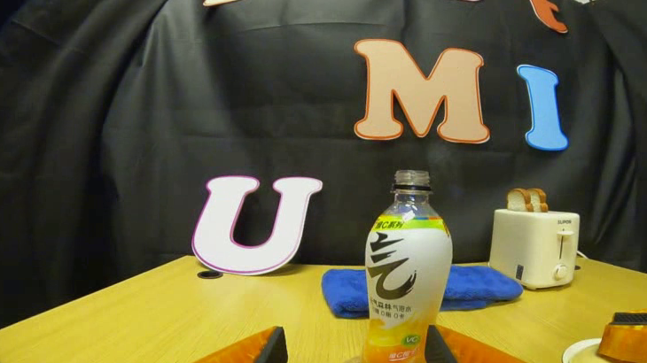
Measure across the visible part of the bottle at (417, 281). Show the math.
Real size ≈ 5.5 cm
Endpoints: (366, 280), (446, 283)
Size in pixels = √((446 − 366)² + (283 − 280)²) = 80 px
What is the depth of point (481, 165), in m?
0.694
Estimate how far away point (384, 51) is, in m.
0.660
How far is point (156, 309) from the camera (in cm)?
30.8
